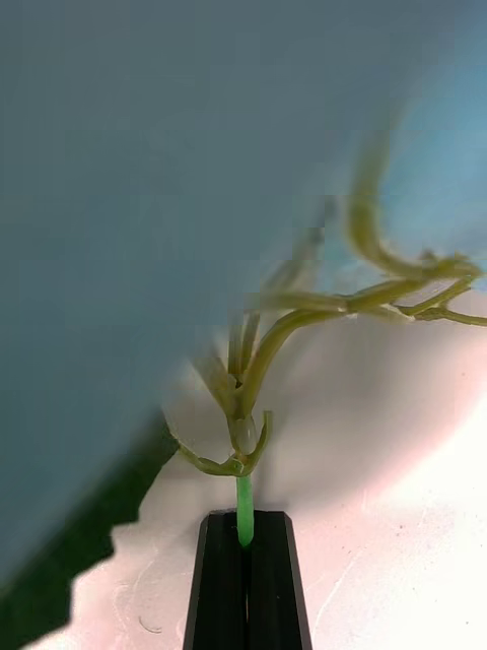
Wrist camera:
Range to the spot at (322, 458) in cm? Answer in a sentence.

The spot at (322, 458) sits about 10.0 cm away.

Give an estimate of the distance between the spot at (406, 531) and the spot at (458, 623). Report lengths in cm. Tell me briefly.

Close to 4.3 cm.

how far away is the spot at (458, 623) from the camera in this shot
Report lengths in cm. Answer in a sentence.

It's 12.3 cm away.

